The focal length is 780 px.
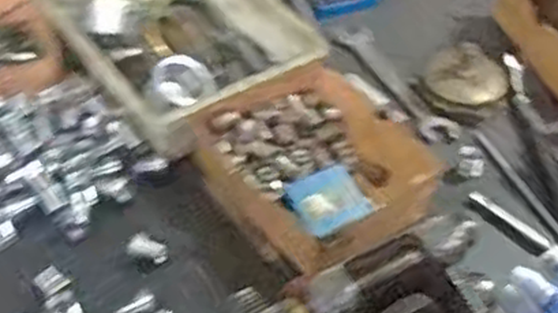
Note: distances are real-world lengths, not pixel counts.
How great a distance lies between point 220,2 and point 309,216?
0.271 m

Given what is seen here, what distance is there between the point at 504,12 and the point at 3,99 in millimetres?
490

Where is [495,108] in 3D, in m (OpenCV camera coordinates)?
(0.198, -0.044, 0.706)

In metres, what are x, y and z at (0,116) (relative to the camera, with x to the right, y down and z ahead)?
(-0.222, -0.032, 0.643)

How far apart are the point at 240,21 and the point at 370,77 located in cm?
13.3

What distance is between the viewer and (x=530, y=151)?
0.685 meters

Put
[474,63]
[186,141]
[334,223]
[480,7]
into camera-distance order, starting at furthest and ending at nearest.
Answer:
[480,7] > [474,63] > [186,141] > [334,223]

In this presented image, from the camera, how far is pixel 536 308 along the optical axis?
0.505m

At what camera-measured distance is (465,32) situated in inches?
32.56

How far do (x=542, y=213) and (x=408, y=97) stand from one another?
0.164 metres

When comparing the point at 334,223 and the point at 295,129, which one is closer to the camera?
the point at 334,223

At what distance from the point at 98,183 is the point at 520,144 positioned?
365mm

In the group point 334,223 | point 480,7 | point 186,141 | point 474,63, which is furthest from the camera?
point 480,7

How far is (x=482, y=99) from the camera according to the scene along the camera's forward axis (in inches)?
27.93

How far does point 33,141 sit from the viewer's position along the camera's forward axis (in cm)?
65.0

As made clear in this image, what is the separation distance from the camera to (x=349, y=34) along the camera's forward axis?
0.773m

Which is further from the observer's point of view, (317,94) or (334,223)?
(317,94)

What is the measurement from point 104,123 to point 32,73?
0.236 ft

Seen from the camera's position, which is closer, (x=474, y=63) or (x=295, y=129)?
(x=295, y=129)

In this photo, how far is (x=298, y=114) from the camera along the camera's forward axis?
667 mm

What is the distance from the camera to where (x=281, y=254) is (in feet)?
1.934

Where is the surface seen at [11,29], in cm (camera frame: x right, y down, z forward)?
(-23.9, -11.4, 72.3)

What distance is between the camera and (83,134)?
662 mm
